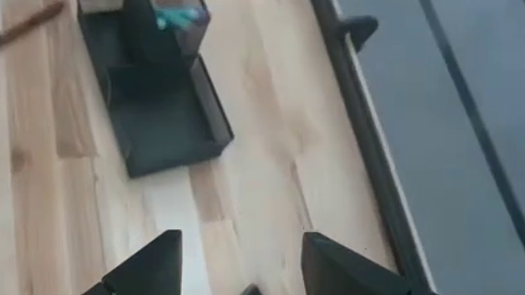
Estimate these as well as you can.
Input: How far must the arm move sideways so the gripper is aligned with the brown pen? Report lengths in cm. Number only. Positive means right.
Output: -22.1
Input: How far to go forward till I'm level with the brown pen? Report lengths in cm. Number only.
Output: 36.4
